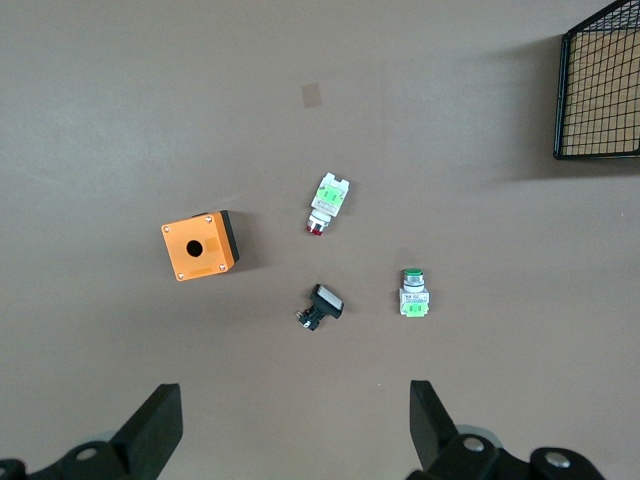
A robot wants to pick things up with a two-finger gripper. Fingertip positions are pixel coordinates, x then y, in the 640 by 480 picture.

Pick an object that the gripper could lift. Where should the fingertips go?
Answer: [[312, 278], [341, 320]]

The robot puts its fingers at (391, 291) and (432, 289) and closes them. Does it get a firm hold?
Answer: Yes

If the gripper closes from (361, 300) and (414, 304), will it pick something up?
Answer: No

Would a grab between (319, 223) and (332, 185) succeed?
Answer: No

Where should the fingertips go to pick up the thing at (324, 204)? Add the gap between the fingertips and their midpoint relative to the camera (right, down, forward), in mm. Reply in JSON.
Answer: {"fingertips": [[307, 195], [344, 213]], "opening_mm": 56, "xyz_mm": [4, -55, 537]}

